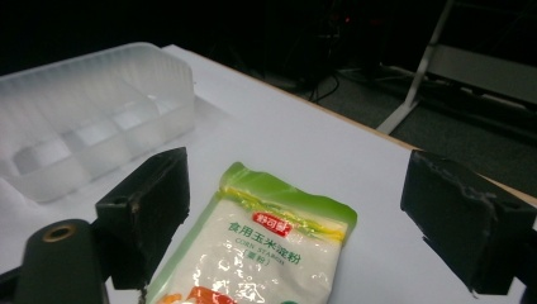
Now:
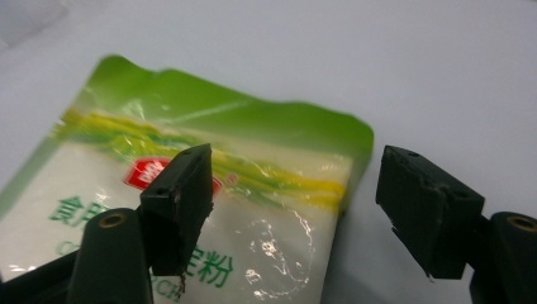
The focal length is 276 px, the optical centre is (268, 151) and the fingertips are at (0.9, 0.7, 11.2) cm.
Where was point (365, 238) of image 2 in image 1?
[350, 270]
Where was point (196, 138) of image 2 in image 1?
[279, 206]
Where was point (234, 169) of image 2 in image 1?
[298, 221]
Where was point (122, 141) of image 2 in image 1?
[246, 202]
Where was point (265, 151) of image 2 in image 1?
[310, 215]
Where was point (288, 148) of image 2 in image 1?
[319, 215]
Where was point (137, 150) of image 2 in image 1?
[254, 207]
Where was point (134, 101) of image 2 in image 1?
[247, 184]
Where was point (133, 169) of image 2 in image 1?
[255, 215]
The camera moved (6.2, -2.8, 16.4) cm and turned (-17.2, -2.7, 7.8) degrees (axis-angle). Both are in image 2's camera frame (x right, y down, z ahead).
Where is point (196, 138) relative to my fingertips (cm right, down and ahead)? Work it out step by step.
Match in image 1: (279, 206)
Lens distortion: small
Corrected for the turn = (279, 206) rotated by (17.2, 2.7, -7.8) degrees = (294, 120)
Parallax in x = 294 - 196 = 98 px
Pixels from centre = 294 - 268 = 26 px
Depth = (focal length * move right - pixels from centre * move ahead) / parallax = (276 * 6.2 - 26 * 16.4) / 98 = (1711.2 - 426.4) / 98 = 1284.8 / 98 = 13.1 cm
Right of the camera = (x - centre x) * depth / focal length = (196 - 268) * 13.1 / 276 = -3.4 cm
Down from the camera = (y - centre y) * depth / focal length = (138 - 151) * 13.1 / 276 = -0.6 cm
Offset = (right, down, depth) - fingertips = (-3.4, -0.6, 13.1) - (0.9, 0.7, 11.2) = (-4.3, -1.3, 1.9) cm
Between the fingers? no
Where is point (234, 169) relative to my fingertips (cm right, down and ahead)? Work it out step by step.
Match in image 1: (298, 221)
Lens distortion: small
Corrected for the turn = (298, 221) rotated by (17.2, 2.7, -7.8) degrees = (314, 132)
Parallax in x = 314 - 234 = 80 px
Pixels from centre = 314 - 268 = 46 px
Depth = (focal length * move right - pixels from centre * move ahead) / parallax = (276 * 6.2 - 46 * 16.4) / 80 = (1711.2 - 754.4) / 80 = 956.8 / 80 = 12.0 cm
Right of the camera = (x - centre x) * depth / focal length = (234 - 268) * 12.0 / 276 = -1.5 cm
Down from the camera = (y - centre y) * depth / focal length = (169 - 151) * 12.0 / 276 = 0.8 cm
Offset = (right, down, depth) - fingertips = (-1.5, 0.8, 12.0) - (0.9, 0.7, 11.2) = (-2.4, 0.1, 0.8) cm
Between the fingers? maybe
